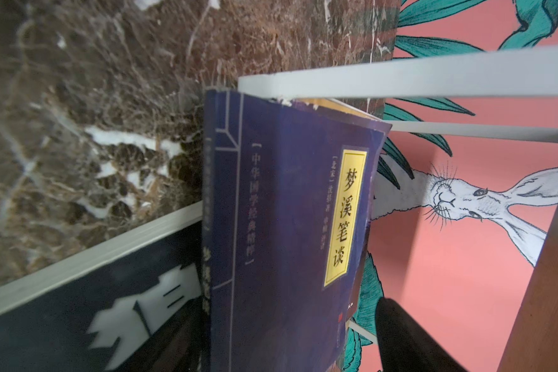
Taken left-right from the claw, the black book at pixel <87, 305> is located seventy-eight millimetres left.
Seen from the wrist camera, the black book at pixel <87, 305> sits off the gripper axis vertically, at thirteen millimetres up.
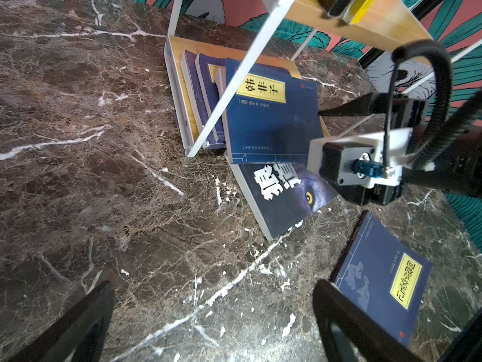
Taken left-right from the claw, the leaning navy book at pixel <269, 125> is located eighty-eight millimetres right.
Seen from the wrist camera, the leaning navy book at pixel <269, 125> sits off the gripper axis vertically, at sixteen millimetres up.
